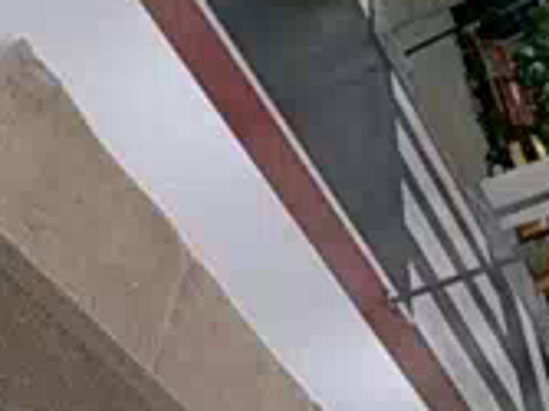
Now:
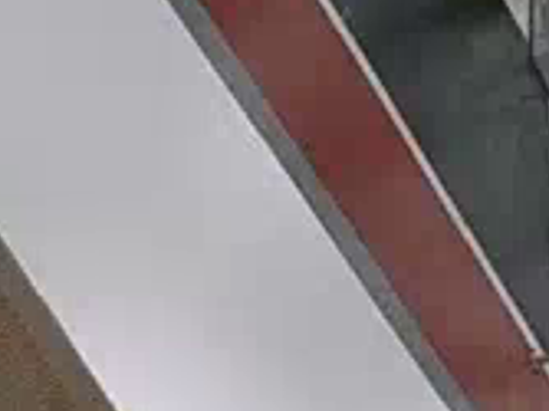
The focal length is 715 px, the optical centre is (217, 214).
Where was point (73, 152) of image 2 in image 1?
[98, 89]
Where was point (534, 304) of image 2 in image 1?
[387, 251]
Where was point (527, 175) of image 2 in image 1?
[375, 140]
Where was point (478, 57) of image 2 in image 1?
[326, 31]
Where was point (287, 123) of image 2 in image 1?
hidden
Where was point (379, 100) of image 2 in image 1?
[243, 73]
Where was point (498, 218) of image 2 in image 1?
[352, 177]
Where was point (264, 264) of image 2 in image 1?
[210, 166]
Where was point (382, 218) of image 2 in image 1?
hidden
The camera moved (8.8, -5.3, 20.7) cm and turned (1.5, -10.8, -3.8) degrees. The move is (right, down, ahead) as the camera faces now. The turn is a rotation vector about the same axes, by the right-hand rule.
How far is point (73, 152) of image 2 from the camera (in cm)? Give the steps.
Same point in image 1: (98, 89)
Lens distortion: small
Corrected for the turn = (98, 89) rotated by (-1.5, 10.8, 3.8) degrees = (242, 107)
Disparity in x = 242 − 73 = 169 px
Pixels from centre = 242 − 217 = 25 px
Depth = (focal length × move right − pixels from centre × move ahead) ÷ disparity = (715 × 8.8 − 25 × 20.7) ÷ 169 = (6292 − 517.5) ÷ 169 = 5774.5 ÷ 169 = 34.2 cm
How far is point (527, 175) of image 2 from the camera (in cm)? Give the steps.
Same point in image 1: (375, 140)
Lens distortion: small
Corrected for the turn = (375, 140) rotated by (-1.5, 10.8, 3.8) degrees = (528, 171)
Disparity in y = 171 − 175 = -4 px, too small to triangulate
Depth by eye ≈ 455.2 cm
